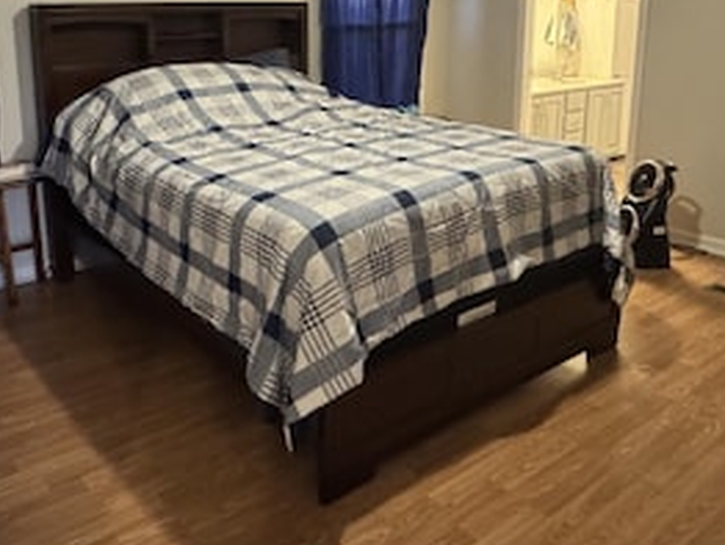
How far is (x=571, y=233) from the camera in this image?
2498 mm

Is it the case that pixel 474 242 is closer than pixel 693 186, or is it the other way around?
pixel 474 242

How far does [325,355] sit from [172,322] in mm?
998

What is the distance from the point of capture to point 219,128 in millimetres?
3037

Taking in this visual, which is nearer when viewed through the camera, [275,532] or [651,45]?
[275,532]

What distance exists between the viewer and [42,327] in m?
2.94

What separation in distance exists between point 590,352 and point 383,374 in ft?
3.56

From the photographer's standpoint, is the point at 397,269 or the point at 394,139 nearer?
the point at 397,269

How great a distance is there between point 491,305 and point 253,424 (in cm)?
87

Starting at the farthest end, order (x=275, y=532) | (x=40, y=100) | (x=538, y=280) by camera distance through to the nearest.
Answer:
(x=40, y=100), (x=538, y=280), (x=275, y=532)

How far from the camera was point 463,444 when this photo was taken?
2.34 m

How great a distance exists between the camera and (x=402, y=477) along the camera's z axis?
7.18 feet

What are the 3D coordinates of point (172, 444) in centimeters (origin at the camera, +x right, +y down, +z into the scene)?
(-62, 51, 227)

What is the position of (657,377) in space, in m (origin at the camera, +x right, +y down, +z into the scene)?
(1.05, 0.34, 2.76)

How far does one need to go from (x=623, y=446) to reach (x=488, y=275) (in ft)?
2.21

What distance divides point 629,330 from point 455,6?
112 inches

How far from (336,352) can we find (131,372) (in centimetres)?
114

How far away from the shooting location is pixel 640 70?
400 cm

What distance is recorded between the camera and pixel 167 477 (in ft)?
6.99

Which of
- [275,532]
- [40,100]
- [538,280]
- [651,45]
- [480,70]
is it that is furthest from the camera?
[480,70]

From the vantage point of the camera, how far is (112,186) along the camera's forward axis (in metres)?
2.70

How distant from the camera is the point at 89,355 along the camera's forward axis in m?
2.74

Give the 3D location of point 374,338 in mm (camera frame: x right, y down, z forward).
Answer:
(18, 155, 1950)
